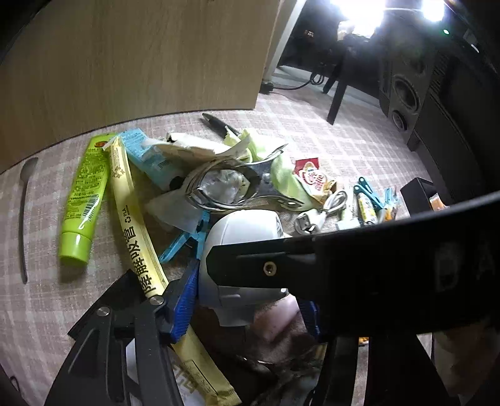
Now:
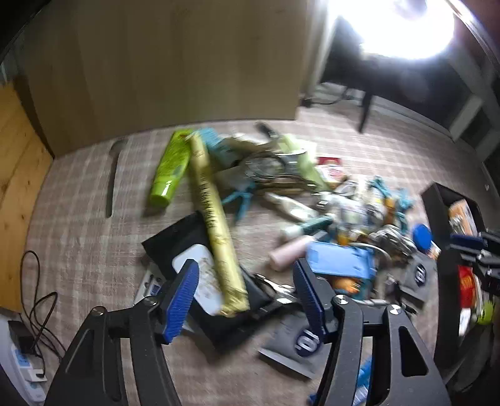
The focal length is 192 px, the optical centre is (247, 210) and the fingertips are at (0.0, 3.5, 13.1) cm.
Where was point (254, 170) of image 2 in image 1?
[206, 192]
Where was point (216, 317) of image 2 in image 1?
out of view
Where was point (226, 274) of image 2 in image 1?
[199, 376]
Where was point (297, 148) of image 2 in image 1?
[262, 149]
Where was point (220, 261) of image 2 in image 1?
[185, 361]
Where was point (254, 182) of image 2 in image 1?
[208, 213]
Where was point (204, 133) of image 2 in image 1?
[129, 137]
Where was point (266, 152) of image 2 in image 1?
[226, 162]
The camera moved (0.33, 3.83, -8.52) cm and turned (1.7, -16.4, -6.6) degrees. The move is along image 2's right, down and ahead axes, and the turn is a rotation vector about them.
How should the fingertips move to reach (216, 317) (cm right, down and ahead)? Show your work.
In image 1: out of view, so can't triangulate
Depth by eye ~ 15.4 cm
Right of the camera ~ -2.9 cm
Down from the camera ~ 9.8 cm
From the fingertips = (right, down, depth) - fingertips = (-2.9, 9.8, 15.4) - (0.0, 3.5, 13.1) = (-2.9, 6.3, 2.3) cm
Would the fingertips close on that exact spot? no
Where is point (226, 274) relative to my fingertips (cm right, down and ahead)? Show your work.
In image 1: (199, 376)
Lens distortion: too large to triangulate
Depth by eye ~ 17.0 cm
Right of the camera ~ -2.0 cm
Down from the camera ~ 5.9 cm
From the fingertips = (right, down, depth) - fingertips = (-2.0, 5.9, 17.0) - (0.0, 3.5, 13.1) = (-2.0, 2.4, 3.9) cm
Would the fingertips close on that exact spot? no
